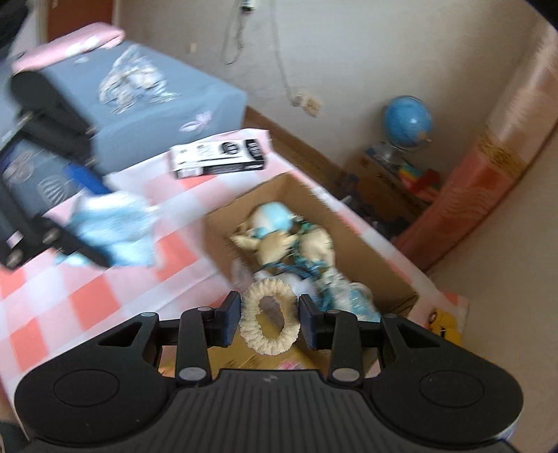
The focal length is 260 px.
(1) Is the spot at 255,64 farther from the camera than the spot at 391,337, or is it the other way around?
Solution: spot at 255,64
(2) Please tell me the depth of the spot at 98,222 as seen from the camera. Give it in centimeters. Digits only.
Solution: 13.5
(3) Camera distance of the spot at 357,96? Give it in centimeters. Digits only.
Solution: 101.2
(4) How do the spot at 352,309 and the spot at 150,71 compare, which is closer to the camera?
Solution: spot at 352,309
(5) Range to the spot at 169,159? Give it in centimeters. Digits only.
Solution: 40.6
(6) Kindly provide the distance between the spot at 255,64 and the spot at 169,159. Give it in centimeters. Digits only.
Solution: 123.7
